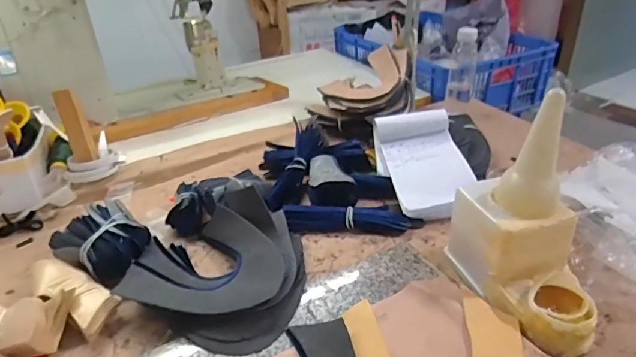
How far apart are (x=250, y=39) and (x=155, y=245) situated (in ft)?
6.878

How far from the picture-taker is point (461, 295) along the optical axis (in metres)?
0.559

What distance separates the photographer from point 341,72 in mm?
1474

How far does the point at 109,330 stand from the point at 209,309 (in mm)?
149

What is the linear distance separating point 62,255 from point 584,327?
2.178ft

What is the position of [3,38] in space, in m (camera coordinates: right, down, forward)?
(-0.602, -0.270, 0.871)

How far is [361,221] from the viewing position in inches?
28.05

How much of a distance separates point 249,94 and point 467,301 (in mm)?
778

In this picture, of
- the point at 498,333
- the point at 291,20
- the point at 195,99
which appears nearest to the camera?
the point at 498,333

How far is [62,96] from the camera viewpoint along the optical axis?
74.9 cm

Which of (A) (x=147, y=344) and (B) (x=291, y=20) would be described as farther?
(B) (x=291, y=20)

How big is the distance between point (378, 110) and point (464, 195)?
369 millimetres

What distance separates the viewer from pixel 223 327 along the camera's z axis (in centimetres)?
52.2

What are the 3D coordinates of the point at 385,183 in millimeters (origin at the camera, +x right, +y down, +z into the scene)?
(116, 9, 783)

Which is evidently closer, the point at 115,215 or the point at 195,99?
the point at 115,215

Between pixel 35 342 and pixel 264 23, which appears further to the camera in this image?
pixel 264 23

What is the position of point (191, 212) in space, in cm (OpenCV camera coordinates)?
(-19.8, 5.3, 71.0)

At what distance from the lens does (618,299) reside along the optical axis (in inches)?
22.51

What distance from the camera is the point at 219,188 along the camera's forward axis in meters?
0.708

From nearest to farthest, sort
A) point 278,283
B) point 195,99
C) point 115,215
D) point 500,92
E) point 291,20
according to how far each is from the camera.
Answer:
point 278,283, point 115,215, point 195,99, point 500,92, point 291,20

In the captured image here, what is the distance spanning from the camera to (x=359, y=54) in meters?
1.437

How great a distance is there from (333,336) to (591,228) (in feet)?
1.294

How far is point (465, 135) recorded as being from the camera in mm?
867
